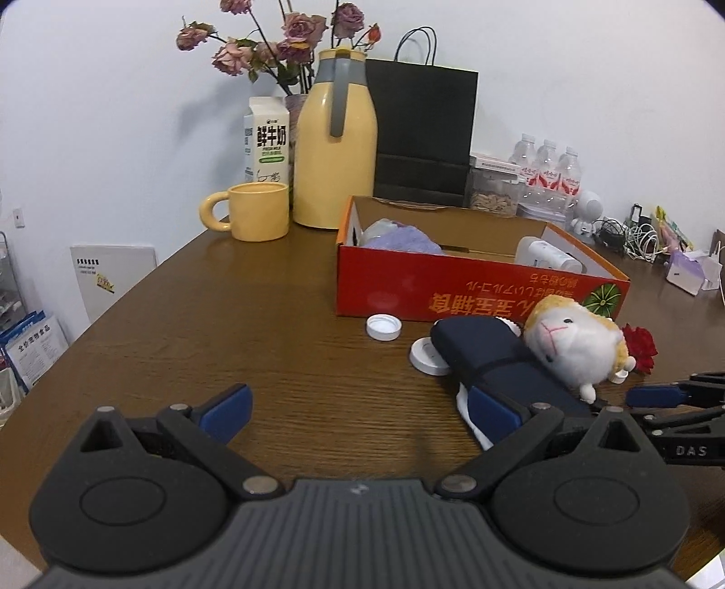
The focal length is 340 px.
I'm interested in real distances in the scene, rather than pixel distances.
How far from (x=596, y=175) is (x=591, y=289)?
63.9 centimetres

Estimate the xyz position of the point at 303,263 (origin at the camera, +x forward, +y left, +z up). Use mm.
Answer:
(432, 73, 52)

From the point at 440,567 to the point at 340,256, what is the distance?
0.26 m

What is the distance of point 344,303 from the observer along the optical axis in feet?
1.02

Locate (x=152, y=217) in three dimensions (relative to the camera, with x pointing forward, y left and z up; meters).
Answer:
(0.823, 0.600, 0.247)

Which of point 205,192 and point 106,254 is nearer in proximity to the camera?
point 205,192

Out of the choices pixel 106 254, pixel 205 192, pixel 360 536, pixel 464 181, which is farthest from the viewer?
pixel 106 254

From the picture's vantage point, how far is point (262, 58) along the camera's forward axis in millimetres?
527

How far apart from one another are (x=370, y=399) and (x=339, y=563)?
19.3 cm

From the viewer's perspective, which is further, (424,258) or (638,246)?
(638,246)

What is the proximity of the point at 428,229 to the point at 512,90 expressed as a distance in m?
0.48

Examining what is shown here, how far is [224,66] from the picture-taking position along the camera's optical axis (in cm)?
44.3

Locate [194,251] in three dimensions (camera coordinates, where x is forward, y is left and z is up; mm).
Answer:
(449, 243, 75)

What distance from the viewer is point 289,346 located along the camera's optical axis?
277 mm

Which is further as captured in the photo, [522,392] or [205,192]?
[205,192]

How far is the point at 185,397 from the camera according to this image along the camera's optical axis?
0.695 ft

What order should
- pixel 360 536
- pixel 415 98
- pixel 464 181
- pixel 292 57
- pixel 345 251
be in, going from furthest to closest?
pixel 464 181 > pixel 415 98 > pixel 292 57 > pixel 345 251 > pixel 360 536

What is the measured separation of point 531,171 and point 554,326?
636mm

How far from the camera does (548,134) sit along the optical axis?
66.1 cm

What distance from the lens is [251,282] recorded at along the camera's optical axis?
1.232 ft

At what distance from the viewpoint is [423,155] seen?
24.41 inches

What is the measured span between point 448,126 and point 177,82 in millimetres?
685

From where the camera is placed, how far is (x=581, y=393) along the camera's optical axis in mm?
182
